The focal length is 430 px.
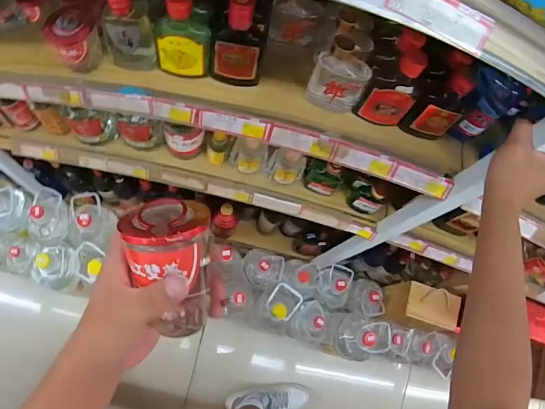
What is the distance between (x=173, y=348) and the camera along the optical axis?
4.328ft

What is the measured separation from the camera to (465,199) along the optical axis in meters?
0.616

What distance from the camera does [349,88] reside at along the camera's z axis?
0.529 meters

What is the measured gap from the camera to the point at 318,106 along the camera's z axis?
58.8 cm

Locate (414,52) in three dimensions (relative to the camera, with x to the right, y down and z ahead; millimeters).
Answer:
(177, -179, 468)

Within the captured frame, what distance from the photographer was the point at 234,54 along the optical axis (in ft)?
1.663

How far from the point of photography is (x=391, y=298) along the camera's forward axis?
136.2 cm

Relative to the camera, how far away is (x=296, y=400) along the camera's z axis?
134.6 centimetres

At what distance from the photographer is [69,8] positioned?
0.474 m

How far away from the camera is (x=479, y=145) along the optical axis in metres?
0.638
